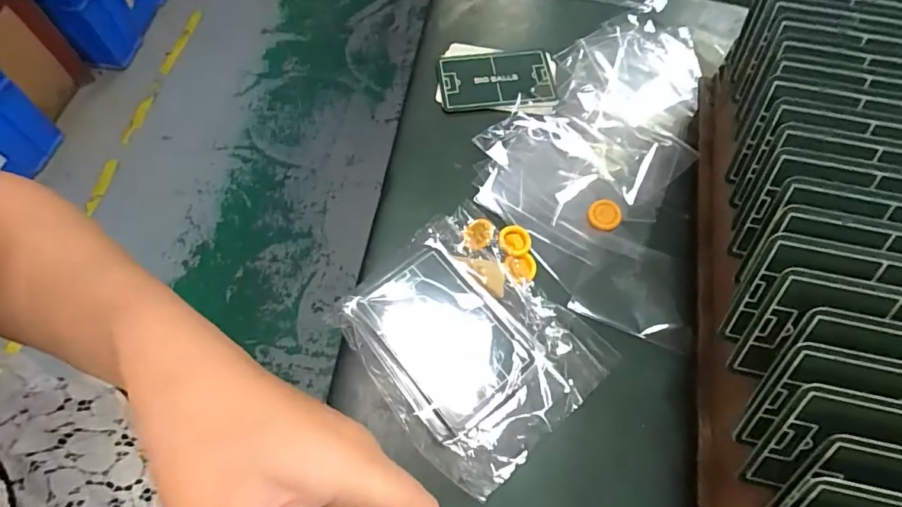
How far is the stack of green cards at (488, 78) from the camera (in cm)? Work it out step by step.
Edge pixels: (437, 77), (554, 79)
Actual size ≈ 8.7 cm
Size in the image = sqrt((554 - 437)^2 + (79 - 77)^2) = 117 px
Focal length ≈ 490 px
Depth = focal length * actual size / size in the image = 490 * 8.7 / 117 = 36.4 cm
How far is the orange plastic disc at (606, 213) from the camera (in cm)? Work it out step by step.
Edge pixels: (586, 215), (622, 215)
Actual size ≈ 2.3 cm
Size in the image = 622 - 586 = 36 px
Depth = focal length * actual size / size in the image = 490 * 2.3 / 36 = 31.3 cm
